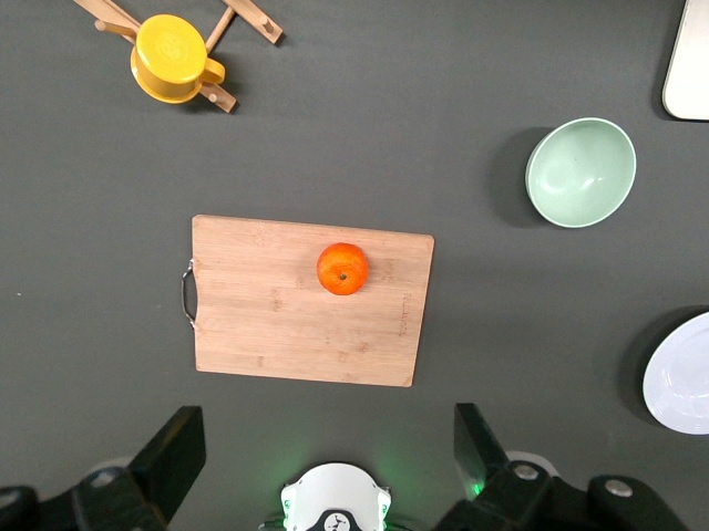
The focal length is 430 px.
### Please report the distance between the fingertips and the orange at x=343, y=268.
384 millimetres

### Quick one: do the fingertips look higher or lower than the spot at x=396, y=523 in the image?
higher

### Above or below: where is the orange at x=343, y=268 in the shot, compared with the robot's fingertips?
above

